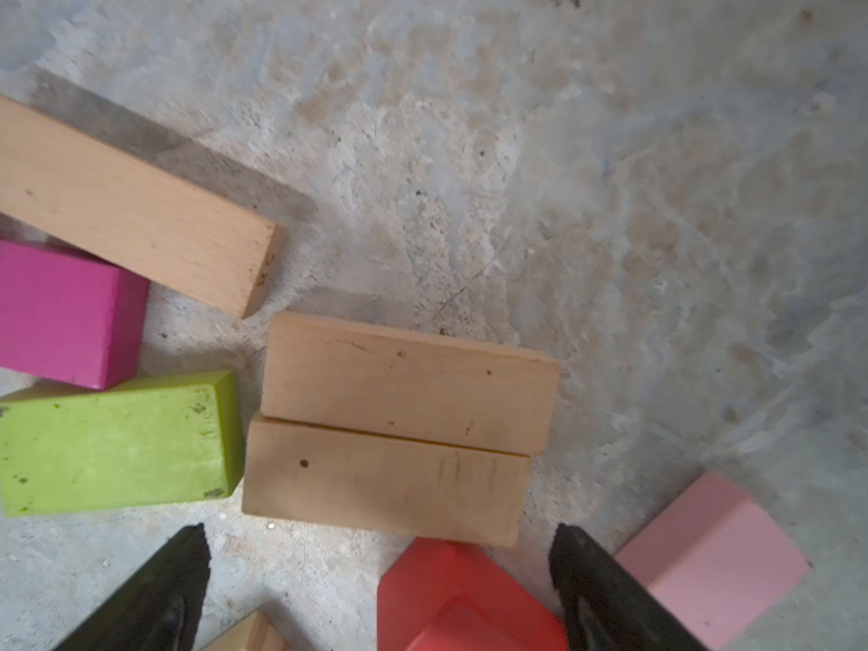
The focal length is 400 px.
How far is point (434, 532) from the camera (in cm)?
11.1
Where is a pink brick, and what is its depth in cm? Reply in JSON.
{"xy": [713, 561], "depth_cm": 11.1}
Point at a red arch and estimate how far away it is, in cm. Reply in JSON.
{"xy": [444, 599], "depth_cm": 9.9}
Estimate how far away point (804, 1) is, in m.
0.106
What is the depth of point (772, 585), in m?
0.112
